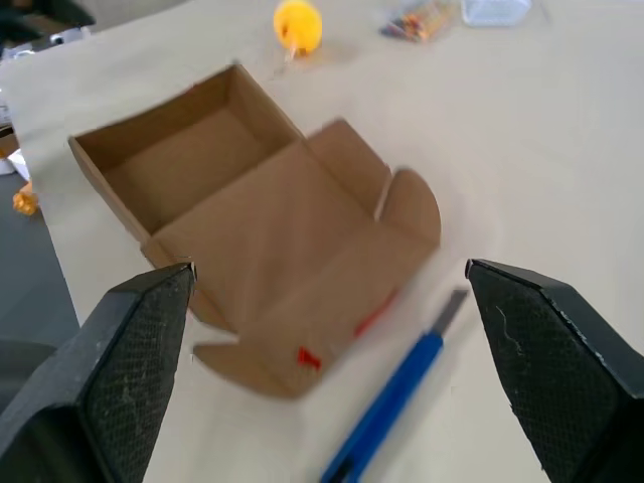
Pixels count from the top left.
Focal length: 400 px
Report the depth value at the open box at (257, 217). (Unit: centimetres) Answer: 28.7
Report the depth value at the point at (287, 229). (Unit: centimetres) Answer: 29.0
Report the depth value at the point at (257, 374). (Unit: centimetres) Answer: 22.8
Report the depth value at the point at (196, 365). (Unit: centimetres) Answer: 25.5
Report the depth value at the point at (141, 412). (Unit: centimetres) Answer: 6.9
